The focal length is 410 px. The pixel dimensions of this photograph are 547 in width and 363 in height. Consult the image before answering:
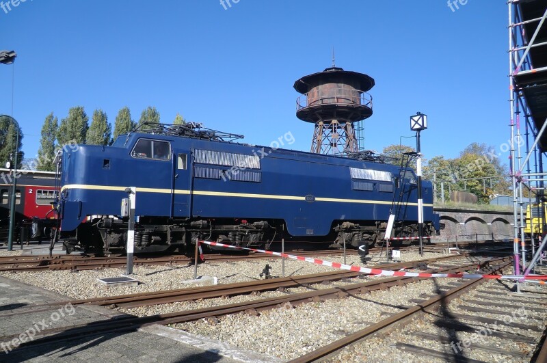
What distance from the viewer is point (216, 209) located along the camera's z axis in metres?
14.4

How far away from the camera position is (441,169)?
5938 cm

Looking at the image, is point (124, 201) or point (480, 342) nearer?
point (480, 342)

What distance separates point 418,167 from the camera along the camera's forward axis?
60.6 feet

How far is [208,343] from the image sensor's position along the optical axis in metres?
5.35

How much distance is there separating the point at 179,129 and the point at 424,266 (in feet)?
31.4

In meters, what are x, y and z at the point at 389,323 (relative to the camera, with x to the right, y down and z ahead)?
(1.79, 2.19, 6.31)

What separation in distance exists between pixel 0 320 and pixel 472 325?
293 inches

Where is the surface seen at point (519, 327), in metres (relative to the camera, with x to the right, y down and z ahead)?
(4.02, 2.38, 6.68)

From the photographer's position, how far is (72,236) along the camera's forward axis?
1289 cm

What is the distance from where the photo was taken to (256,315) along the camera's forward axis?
712cm

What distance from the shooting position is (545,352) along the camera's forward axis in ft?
16.4

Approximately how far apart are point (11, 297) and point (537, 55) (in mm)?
13871

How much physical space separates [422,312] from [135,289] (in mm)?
6072

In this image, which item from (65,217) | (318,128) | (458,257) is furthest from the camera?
(318,128)

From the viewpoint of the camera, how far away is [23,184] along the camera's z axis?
23.5 metres

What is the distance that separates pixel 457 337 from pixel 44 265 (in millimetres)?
11027

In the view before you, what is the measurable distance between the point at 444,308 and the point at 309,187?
9.47m

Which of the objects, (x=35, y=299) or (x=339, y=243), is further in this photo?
(x=339, y=243)

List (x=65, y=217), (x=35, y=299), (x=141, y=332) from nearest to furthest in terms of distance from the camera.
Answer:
(x=141, y=332), (x=35, y=299), (x=65, y=217)

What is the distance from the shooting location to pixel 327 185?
17609 millimetres

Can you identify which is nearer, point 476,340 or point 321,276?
point 476,340

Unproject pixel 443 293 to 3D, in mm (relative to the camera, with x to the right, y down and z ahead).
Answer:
(3617, 2387, 8719)
